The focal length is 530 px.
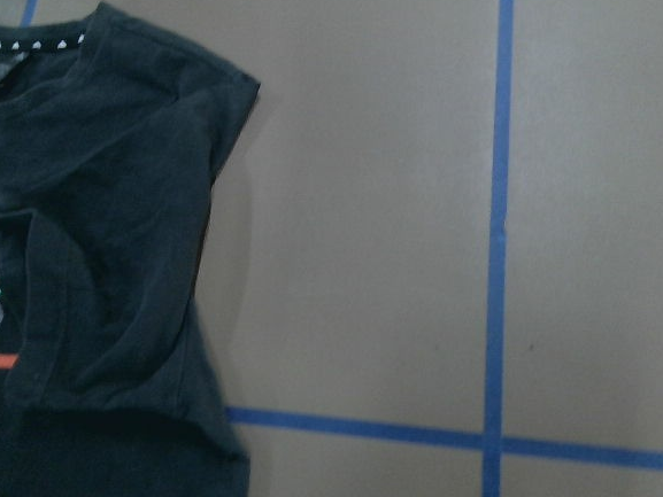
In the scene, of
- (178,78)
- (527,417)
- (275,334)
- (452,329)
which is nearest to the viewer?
(527,417)

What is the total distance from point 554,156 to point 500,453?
7.42 inches

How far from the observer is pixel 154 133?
1.269 feet

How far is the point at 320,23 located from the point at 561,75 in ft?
0.594

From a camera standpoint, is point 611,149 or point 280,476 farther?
point 611,149

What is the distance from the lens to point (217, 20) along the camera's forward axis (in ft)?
1.413

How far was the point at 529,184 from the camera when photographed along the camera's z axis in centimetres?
34.0

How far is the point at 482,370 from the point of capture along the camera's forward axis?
0.310 m

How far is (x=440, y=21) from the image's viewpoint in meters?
0.390

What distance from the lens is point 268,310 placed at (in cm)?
34.7

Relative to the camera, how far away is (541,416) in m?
0.297

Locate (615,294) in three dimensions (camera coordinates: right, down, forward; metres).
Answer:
(0.168, 0.027, 0.310)

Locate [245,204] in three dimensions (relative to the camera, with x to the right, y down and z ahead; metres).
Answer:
(-0.060, -0.031, 0.375)

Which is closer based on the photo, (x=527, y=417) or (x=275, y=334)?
(x=527, y=417)

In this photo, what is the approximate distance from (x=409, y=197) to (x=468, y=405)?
0.447 ft

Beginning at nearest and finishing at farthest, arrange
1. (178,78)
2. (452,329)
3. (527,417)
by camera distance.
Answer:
(527,417) < (452,329) < (178,78)

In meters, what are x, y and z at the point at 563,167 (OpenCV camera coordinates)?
(0.149, -0.053, 0.339)

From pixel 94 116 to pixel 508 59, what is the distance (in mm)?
313

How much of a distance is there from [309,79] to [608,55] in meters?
0.208

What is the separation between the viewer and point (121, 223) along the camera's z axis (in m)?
0.381

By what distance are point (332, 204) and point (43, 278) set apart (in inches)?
7.96

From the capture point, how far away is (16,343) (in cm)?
37.4

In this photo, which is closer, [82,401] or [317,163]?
[82,401]
